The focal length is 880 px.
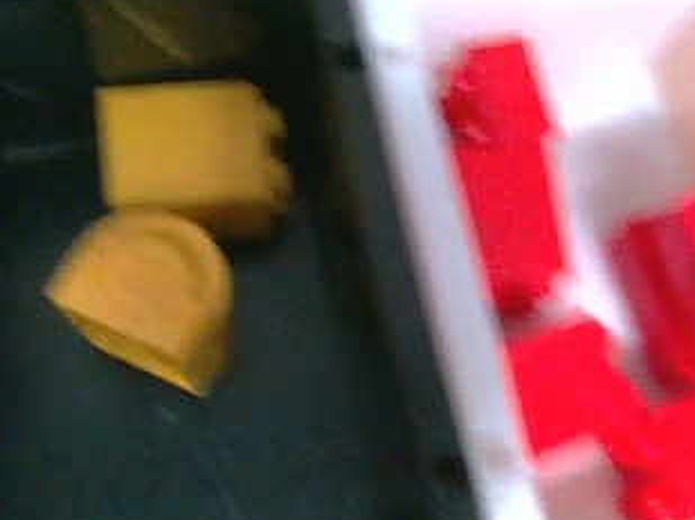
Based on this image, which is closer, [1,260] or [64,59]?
[64,59]

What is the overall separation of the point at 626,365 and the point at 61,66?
16.9cm

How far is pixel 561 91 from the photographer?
270mm

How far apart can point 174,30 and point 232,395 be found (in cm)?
9.5

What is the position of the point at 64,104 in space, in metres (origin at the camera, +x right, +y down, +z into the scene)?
(-0.070, -0.039, 0.233)

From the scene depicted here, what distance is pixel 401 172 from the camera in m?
0.183

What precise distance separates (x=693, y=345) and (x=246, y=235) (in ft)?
0.414

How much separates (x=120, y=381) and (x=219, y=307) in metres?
0.052

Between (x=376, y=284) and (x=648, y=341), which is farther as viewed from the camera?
(x=648, y=341)

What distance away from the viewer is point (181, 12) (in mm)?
206

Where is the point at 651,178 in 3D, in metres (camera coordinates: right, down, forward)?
(0.097, -0.026, 0.270)

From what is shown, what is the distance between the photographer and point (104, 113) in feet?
0.753

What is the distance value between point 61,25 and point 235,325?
0.291 feet

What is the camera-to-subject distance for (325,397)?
24.4 cm

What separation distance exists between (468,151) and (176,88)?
0.254ft

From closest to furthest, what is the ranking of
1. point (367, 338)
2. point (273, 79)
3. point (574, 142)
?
1. point (367, 338)
2. point (273, 79)
3. point (574, 142)

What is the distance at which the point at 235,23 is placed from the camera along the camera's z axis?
0.214 metres

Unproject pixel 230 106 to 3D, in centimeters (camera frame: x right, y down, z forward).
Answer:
(-2.9, -3.9, 23.2)

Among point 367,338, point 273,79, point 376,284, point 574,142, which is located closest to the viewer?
point 376,284

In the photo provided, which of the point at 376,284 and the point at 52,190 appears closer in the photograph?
the point at 376,284

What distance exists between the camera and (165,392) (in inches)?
9.52

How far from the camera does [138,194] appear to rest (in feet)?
0.734

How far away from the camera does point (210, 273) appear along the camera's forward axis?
20.5 cm
